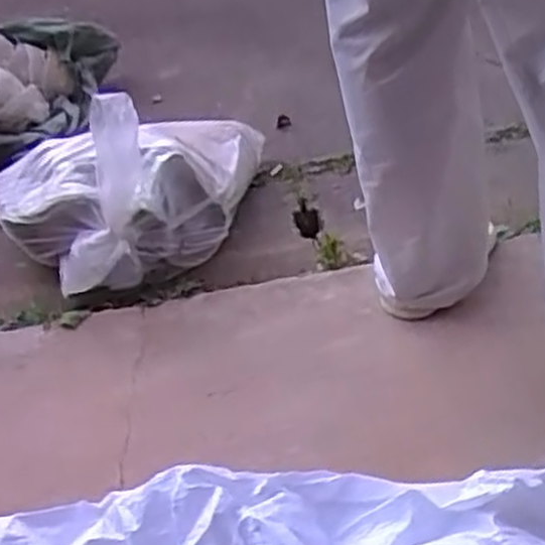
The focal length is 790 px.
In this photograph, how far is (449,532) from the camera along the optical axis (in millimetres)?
829

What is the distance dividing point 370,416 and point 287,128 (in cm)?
101.2

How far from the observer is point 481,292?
125.3cm

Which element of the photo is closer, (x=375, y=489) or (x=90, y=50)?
(x=375, y=489)

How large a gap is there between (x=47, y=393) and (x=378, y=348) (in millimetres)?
498

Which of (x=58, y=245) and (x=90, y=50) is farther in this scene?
(x=90, y=50)

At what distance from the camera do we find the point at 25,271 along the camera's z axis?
4.924ft

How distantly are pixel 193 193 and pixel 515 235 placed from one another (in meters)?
0.569

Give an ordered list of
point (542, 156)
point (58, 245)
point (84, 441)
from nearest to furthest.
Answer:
1. point (542, 156)
2. point (84, 441)
3. point (58, 245)

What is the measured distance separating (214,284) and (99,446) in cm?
39.0

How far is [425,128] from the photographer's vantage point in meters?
1.035

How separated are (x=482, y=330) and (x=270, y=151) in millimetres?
891

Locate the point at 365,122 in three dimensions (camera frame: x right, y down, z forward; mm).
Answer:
(131, -211, 1123)

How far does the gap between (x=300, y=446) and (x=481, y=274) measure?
407 millimetres

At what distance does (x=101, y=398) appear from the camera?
116.7 centimetres

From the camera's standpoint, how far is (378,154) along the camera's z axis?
112.5 cm

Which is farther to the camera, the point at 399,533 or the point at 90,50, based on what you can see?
the point at 90,50

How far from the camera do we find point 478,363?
112.8 cm

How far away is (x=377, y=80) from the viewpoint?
103.1cm

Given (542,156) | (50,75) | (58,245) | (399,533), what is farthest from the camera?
(50,75)

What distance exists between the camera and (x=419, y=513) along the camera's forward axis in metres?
0.850

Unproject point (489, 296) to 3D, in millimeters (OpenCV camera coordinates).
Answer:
(347, 38, 1247)

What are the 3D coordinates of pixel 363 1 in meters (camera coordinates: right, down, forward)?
(0.114, -0.336, 1.002)
